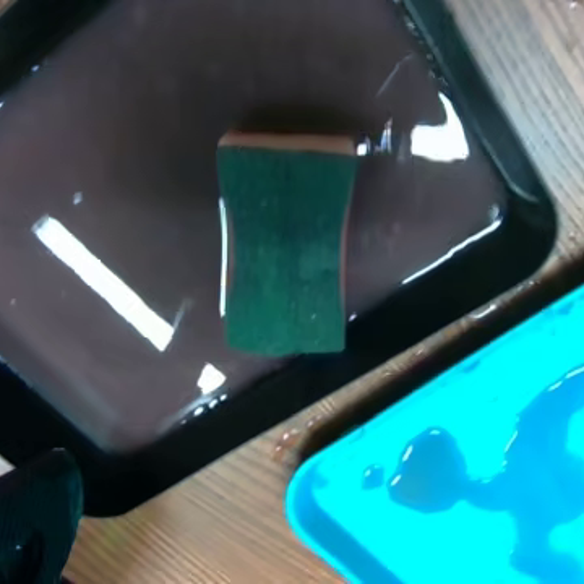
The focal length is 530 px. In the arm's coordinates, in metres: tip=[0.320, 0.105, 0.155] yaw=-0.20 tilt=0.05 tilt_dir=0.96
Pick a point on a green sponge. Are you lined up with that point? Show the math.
Green sponge: at (286, 240)
Spot straight below the gripper: (328, 247)
Error right in the picture ~ -0.017 m
Error up in the picture ~ 0.003 m
Picture right, in the arm's axes = (cos(yaw), sin(yaw)) = (cos(-0.20), sin(-0.20)) = (0.980, -0.199)
Picture up, in the arm's axes = (-sin(yaw), cos(yaw)) = (0.199, 0.980)
Move = error right * picture right + error up * picture up = -0.017 * (0.980, -0.199) + 0.003 * (0.199, 0.980) = (-0.016, 0.006) m
Target = tip + move = (0.320, 0.105) + (-0.016, 0.006) = (0.304, 0.111) m
Length of the move = sqrt((-0.016)**2 + 0.006**2) = 0.017 m
Lined up (within 0.02 m)? 0.017 < 0.02, so yes
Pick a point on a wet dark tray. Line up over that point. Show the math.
Wet dark tray: at (12, 278)
Spot straight below the gripper: (328, 247)
Error right in the picture ~ -0.152 m
Error up in the picture ~ -0.027 m
Picture right, in the arm's axes = (cos(yaw), sin(yaw)) = (cos(-0.20), sin(-0.20)) = (0.980, -0.199)
Picture up, in the arm's axes = (-sin(yaw), cos(yaw)) = (0.199, 0.980)
Move = error right * picture right + error up * picture up = -0.152 * (0.980, -0.199) + (-0.027) * (0.199, 0.980) = (-0.154, 0.004) m
Target = tip + move = (0.320, 0.105) + (-0.154, 0.004) = (0.166, 0.109) m
Length of the move = sqrt((-0.154)**2 + 0.004**2) = 0.154 m
Already lined up (within 0.02 m)? 0.154 >= 0.02, so no
